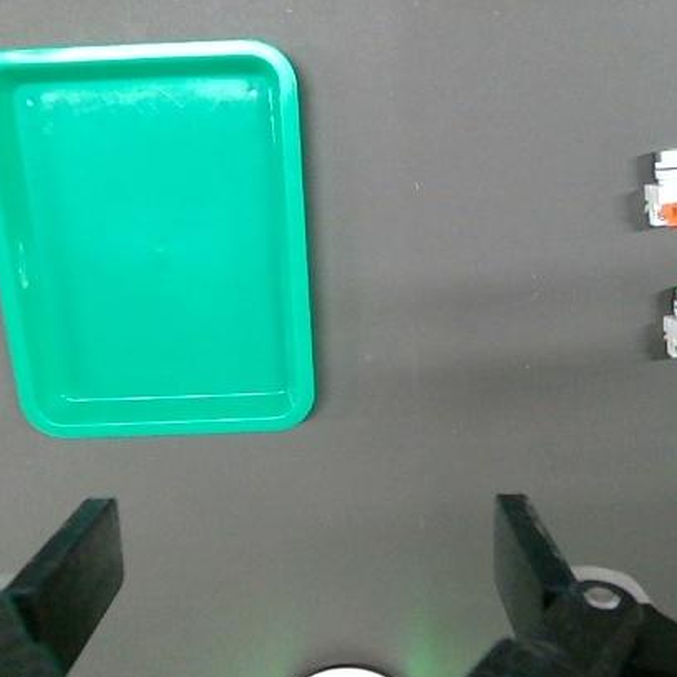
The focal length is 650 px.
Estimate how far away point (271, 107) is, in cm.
52.9
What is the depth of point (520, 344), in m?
0.59
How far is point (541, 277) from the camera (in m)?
0.57
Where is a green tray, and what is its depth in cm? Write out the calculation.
Position in the image: (140, 165)
Edges: (129, 45), (150, 434)
Size in the image = sqrt((150 - 129)^2 + (434 - 45)^2) = 390 px
Physical size ≈ 33.1 cm
Depth = focal length * physical size / size in the image = 650 * 33.1 / 390 = 55.2 cm
